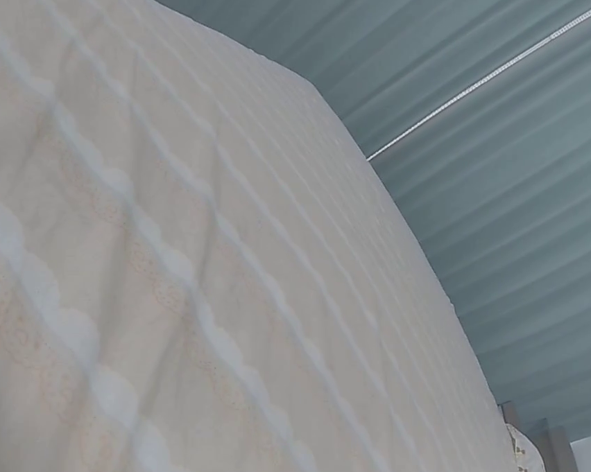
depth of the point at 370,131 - 1.517 metres.
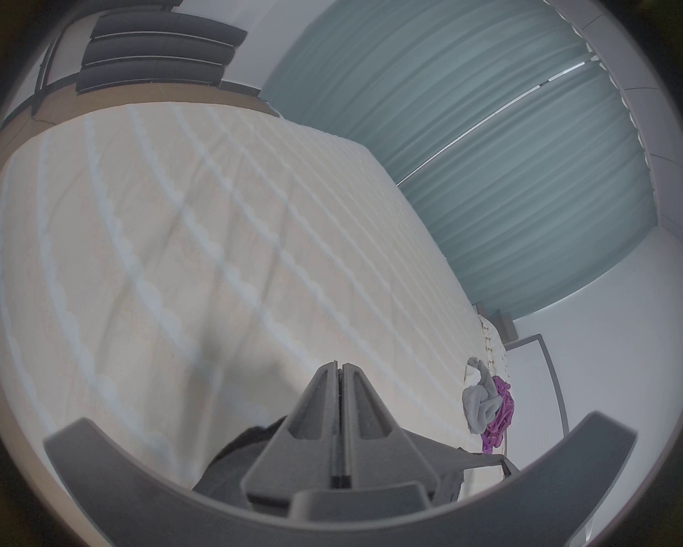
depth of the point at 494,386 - 0.457 metres.
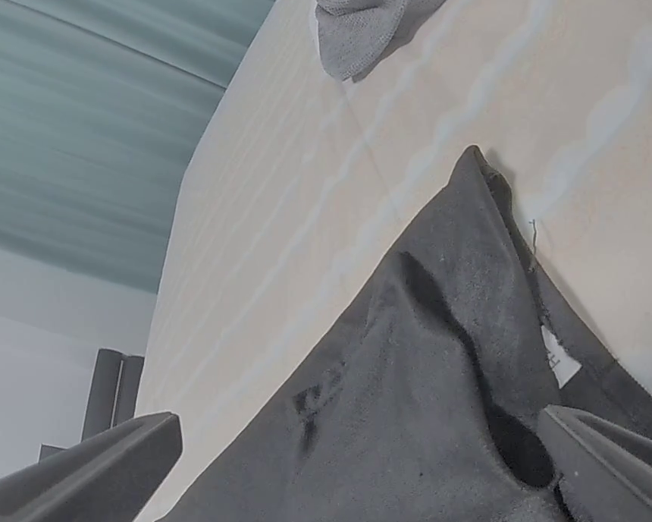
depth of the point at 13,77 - 1.352 metres.
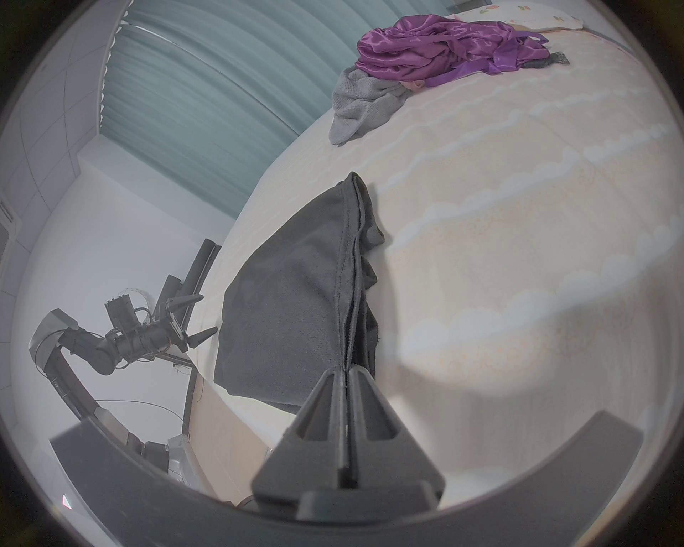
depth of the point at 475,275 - 0.087 metres.
